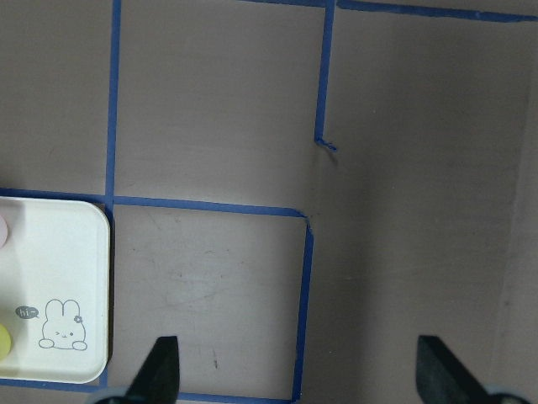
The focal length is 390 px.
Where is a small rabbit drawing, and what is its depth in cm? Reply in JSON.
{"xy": [64, 332], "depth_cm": 47.8}
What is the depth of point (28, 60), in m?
0.447
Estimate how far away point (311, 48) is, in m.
0.445
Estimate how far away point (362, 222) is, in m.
0.465
